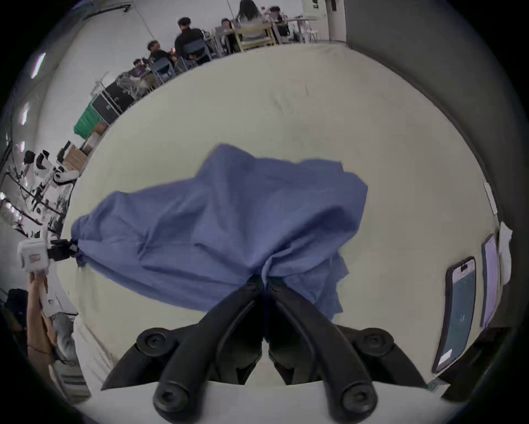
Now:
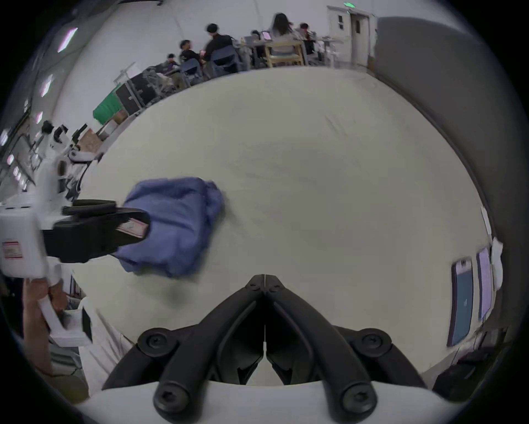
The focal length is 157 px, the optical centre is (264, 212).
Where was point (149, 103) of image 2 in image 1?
[127, 108]
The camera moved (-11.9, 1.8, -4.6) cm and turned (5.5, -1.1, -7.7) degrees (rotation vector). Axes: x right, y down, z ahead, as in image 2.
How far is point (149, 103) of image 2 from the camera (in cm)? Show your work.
Match in image 1: (127, 108)
Lens distortion: too large to triangulate
Depth by eye ~ 349.1 cm
